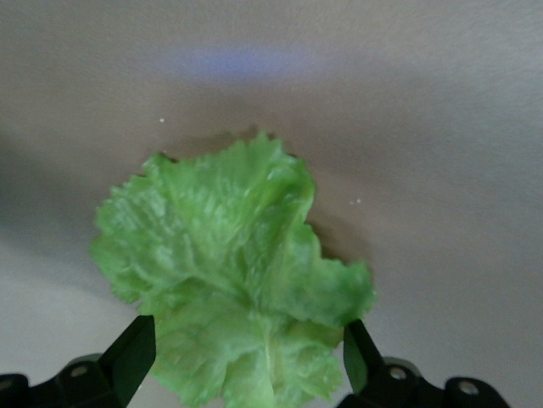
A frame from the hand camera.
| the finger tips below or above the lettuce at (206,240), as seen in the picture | below |
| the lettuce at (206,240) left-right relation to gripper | left |
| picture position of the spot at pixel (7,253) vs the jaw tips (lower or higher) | higher |
